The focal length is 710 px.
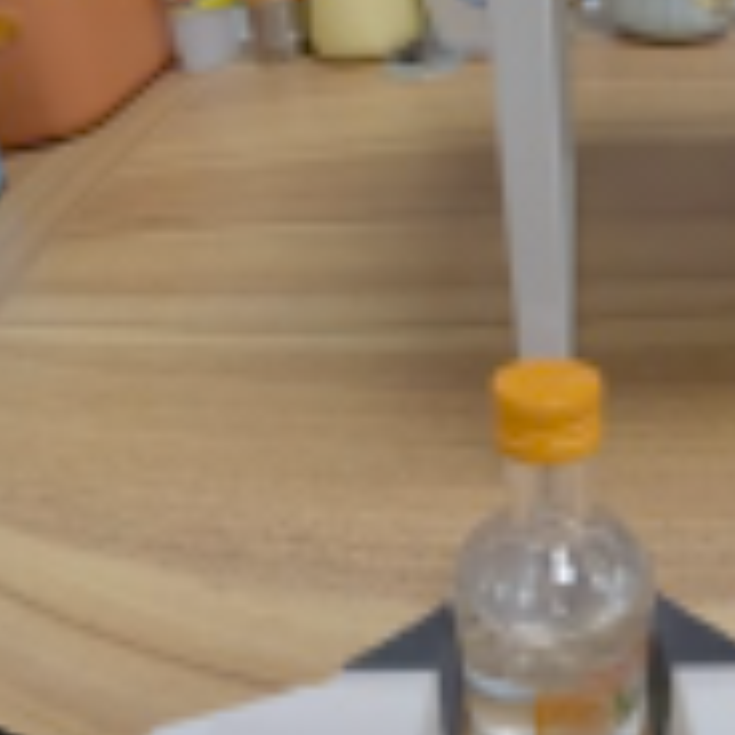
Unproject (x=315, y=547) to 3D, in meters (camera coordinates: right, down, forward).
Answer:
(-0.018, 0.056, 0.213)

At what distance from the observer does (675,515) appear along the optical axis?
0.190 meters

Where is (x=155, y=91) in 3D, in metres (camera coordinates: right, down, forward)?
(-0.204, -0.238, 0.583)

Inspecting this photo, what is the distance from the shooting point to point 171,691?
185 millimetres

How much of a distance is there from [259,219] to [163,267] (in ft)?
0.190

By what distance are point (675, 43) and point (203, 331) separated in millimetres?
413

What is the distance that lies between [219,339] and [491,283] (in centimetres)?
11.9

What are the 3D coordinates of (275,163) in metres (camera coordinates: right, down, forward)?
(-0.060, -0.122, 0.415)

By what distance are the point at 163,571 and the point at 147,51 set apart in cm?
51.5

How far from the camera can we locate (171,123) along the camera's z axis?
1.662 feet

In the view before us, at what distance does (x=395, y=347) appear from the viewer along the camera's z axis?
271mm

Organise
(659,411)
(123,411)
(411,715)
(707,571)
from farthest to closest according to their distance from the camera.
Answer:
(123,411) → (659,411) → (707,571) → (411,715)

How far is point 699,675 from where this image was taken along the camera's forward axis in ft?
0.299

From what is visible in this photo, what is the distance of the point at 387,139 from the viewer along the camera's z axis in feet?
1.341

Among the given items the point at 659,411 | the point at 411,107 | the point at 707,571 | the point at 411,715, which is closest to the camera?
the point at 411,715

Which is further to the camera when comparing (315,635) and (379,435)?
(379,435)

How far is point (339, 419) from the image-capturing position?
25.0 cm

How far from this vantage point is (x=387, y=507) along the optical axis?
218 millimetres

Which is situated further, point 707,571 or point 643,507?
point 643,507

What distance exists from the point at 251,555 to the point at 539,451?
0.474 ft

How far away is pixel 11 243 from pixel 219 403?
0.252 m

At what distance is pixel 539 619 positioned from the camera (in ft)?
0.330

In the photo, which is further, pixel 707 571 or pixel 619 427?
pixel 619 427
